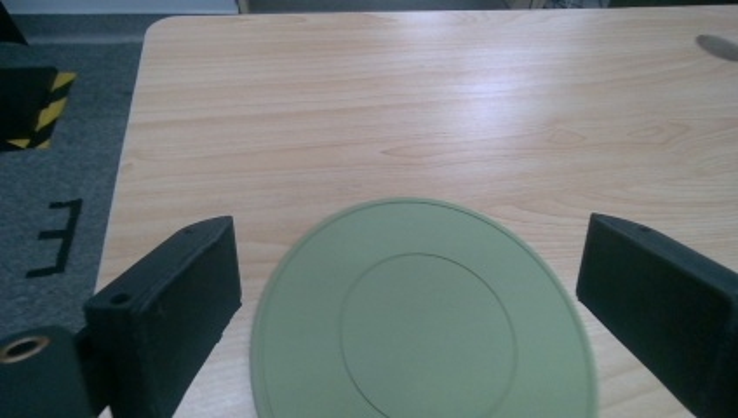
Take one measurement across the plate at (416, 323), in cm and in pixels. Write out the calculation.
Actual size ~ 15.5 cm
Edges: (258, 308), (571, 308)
Size in the image = 571 - 258 = 313 px
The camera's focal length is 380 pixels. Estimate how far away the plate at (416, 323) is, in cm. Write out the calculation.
Distance = focal length * actual size / size in the image = 380 * 15.5 / 313 = 18.8 cm
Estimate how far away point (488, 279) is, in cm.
19.6
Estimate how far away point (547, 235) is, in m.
0.222
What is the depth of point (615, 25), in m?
0.390
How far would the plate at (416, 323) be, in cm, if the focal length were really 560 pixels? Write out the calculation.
Distance = focal length * actual size / size in the image = 560 * 15.5 / 313 = 27.7 cm
